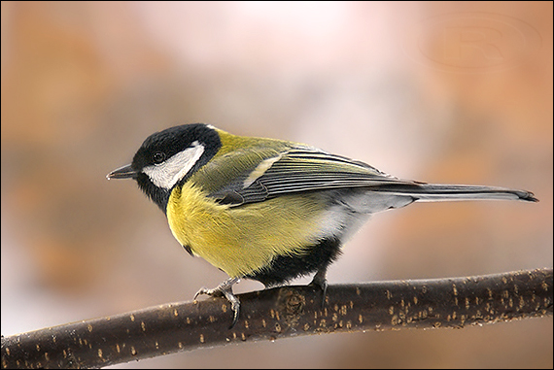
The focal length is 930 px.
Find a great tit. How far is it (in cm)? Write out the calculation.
Pixel: (270, 202)
Endpoints: (107, 176), (536, 199)
Span in pixels = √((536 - 107)² + (199 - 176)²) = 430 px
Real span ≈ 13.8 cm
Distance from the camera = focal length · real span / span in pixels = 930 · 13.8 / 430 = 29.8 cm
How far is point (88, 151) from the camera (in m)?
0.397
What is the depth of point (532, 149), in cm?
41.0
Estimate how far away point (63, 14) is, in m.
0.412
